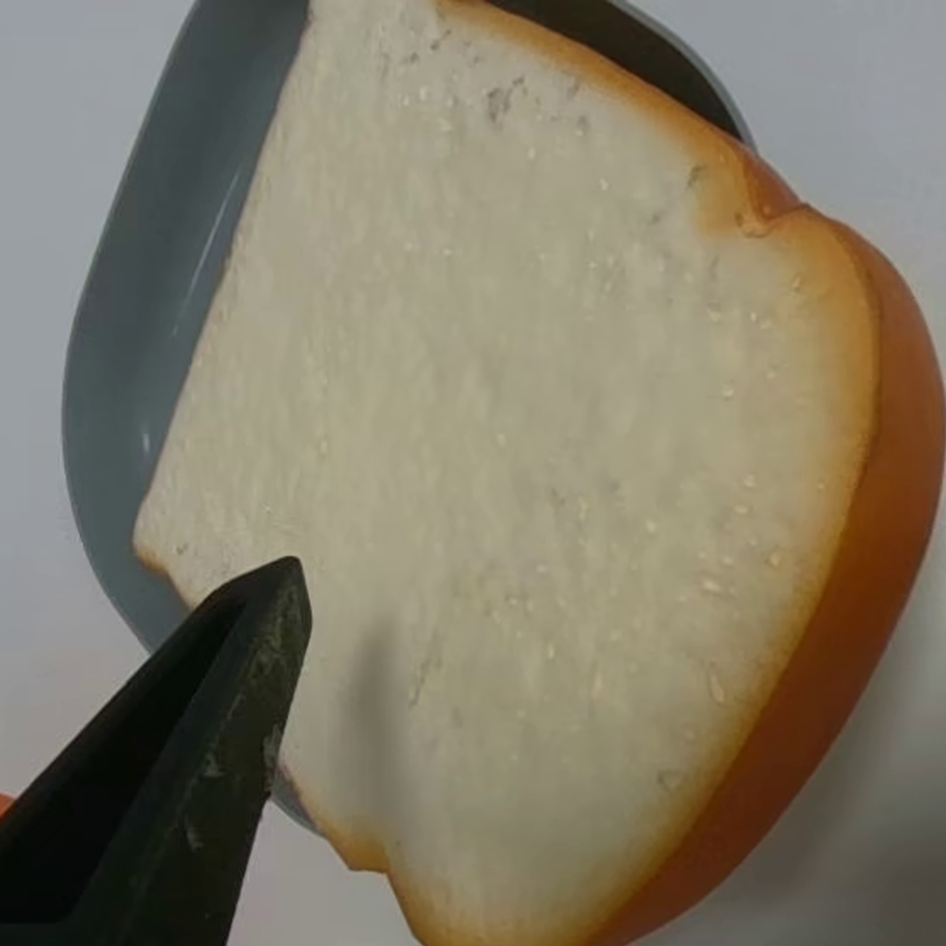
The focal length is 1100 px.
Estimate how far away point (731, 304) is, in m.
0.11
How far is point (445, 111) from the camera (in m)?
0.15
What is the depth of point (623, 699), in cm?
11.8
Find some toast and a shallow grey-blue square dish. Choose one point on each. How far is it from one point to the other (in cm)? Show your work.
Toast: pixel (524, 475), depth ≈ 13.1 cm
Shallow grey-blue square dish: pixel (124, 358), depth ≈ 20.8 cm
Difference across the image ≈ 8.8 cm
Depth difference = 20.8 - 13.1 = 7.7 cm
Distance = √(difference across the image² + depth difference²) = √(8.8² + 7.7²) = 11.7 cm
